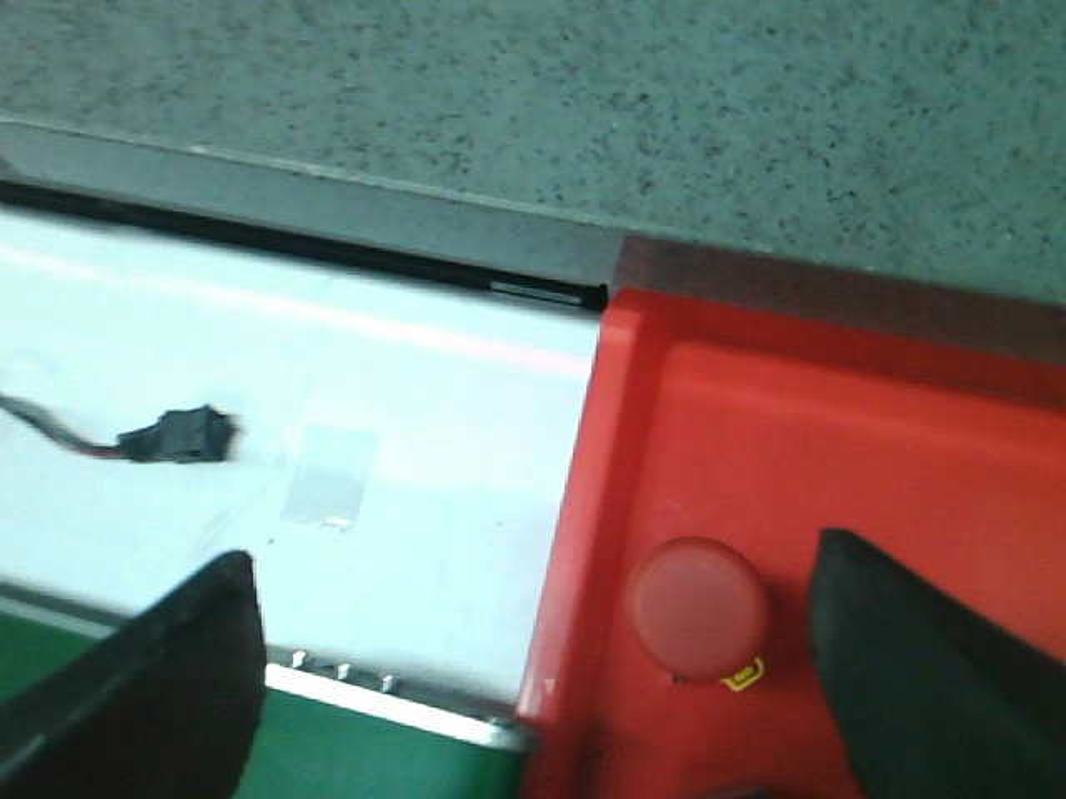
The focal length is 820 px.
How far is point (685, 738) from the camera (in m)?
0.276
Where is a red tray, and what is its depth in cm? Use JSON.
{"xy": [753, 431], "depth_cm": 30.8}
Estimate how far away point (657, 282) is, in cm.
27.0
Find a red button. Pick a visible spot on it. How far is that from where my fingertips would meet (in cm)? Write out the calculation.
Where the fingertips would meet: pixel (548, 605), depth ≈ 11.7 cm
Red button: pixel (697, 598), depth ≈ 21.9 cm
Ahead = object depth − fingertip depth = 21.9 − 11.7 = 10.2 cm
Right of the fingertips ≈ 4.2 cm
Down from the fingertips ≈ 2.6 cm
Total distance = √(ahead² + right² + down²) = √(10.2² + 4.2² + 2.6²) = 11.3 cm
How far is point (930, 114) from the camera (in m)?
0.240
